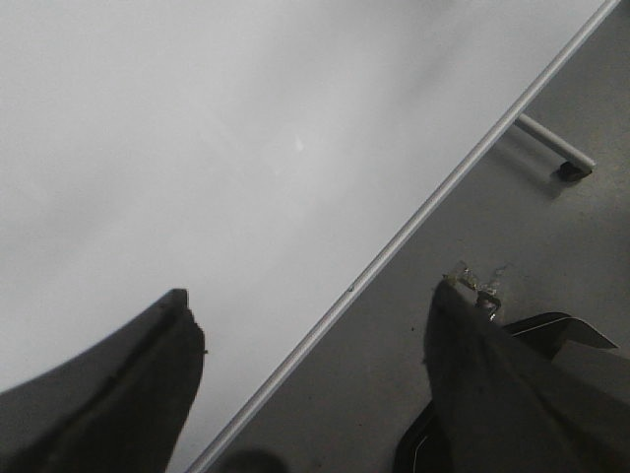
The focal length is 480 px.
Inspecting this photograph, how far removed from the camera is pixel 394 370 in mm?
1082

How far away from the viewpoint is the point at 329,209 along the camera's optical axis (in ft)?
1.274

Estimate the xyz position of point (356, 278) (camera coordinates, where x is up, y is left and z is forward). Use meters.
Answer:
(-0.058, -0.038, 0.442)

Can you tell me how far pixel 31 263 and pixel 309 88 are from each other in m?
0.202

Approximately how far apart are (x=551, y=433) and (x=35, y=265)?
273 millimetres

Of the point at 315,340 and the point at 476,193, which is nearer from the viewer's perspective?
the point at 315,340

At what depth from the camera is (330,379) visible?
1084 mm

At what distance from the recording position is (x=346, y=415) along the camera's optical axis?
3.471 ft

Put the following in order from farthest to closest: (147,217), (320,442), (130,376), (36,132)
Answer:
1. (320,442)
2. (147,217)
3. (36,132)
4. (130,376)

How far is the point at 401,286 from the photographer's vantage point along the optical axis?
1.139 meters

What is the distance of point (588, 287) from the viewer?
111.0 centimetres

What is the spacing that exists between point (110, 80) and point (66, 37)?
28mm

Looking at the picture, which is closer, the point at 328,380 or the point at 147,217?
the point at 147,217

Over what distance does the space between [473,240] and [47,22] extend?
1.072 metres

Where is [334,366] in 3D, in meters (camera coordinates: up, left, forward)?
(-0.342, -0.041, 1.093)

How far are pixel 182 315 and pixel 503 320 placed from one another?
1.114 meters

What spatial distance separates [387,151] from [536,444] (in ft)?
1.123

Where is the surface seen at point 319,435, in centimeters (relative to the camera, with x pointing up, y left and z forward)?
(-47.5, -0.8, 104.9)

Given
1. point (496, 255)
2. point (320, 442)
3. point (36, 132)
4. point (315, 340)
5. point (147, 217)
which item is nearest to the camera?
point (36, 132)

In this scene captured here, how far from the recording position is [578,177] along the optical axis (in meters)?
1.181

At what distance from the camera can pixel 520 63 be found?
463mm

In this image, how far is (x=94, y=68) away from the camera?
0.250 m

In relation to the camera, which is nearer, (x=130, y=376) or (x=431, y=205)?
(x=130, y=376)
